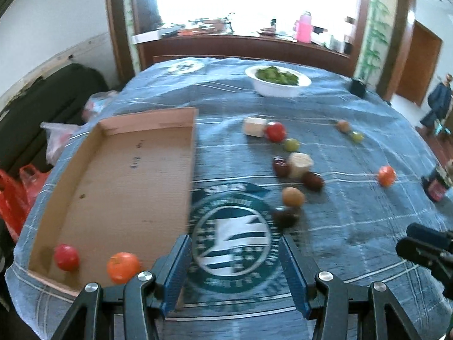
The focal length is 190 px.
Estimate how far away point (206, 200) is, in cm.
23.0
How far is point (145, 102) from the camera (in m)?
0.35
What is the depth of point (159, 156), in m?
0.27
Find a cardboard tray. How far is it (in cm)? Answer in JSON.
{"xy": [121, 196], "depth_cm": 22.4}
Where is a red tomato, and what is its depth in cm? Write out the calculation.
Pixel: (275, 130)
Endpoints: (275, 121), (275, 142)
Size in pixels = 142 - 121 = 21 px
True size ≈ 3.3 cm
Depth = focal length * true size / size in pixels = 190 * 3.3 / 21 = 29.9 cm
